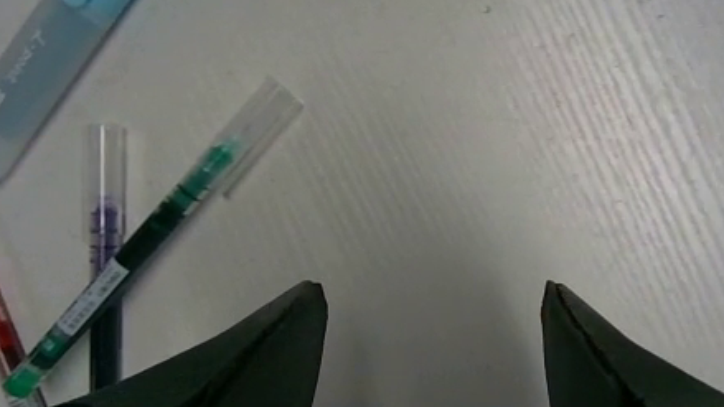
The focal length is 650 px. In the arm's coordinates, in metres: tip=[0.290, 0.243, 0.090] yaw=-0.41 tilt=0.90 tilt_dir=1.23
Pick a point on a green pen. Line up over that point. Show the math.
Green pen: at (271, 109)
Spot straight below the gripper: (461, 277)
Error right in the picture ≈ -0.068 m
Error up in the picture ≈ 0.059 m
Picture right, in the arm's axes = (cos(yaw), sin(yaw)) = (cos(-0.41), sin(-0.41)) = (0.917, -0.399)
Picture up, in the arm's axes = (-sin(yaw), cos(yaw)) = (0.399, 0.917)
Move = error right × picture right + error up × picture up = -0.068 × (0.917, -0.399) + 0.059 × (0.399, 0.917) = (-0.039, 0.081) m
Target = tip + move = (0.290, 0.243) + (-0.039, 0.081) = (0.251, 0.324) m
Distance to move = √((-0.039)² + 0.081²) = 0.090 m
Already lined up (within 0.02 m)? 0.090 ≥ 0.02, so no
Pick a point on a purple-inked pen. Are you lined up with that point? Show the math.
Purple-inked pen: at (106, 139)
Spot straight below the gripper: (461, 277)
Error right in the picture ≈ -0.130 m
Error up in the picture ≈ 0.049 m
Picture right, in the arm's axes = (cos(yaw), sin(yaw)) = (cos(-0.41), sin(-0.41)) = (0.917, -0.399)
Picture up, in the arm's axes = (-sin(yaw), cos(yaw)) = (0.399, 0.917)
Move = error right × picture right + error up × picture up = -0.130 × (0.917, -0.399) + 0.049 × (0.399, 0.917) = (-0.100, 0.097) m
Target = tip + move = (0.290, 0.243) + (-0.100, 0.097) = (0.190, 0.340) m
Distance to move = √((-0.100)² + 0.097²) = 0.139 m
Lined up (within 0.02 m)? 0.139 ≥ 0.02, so no
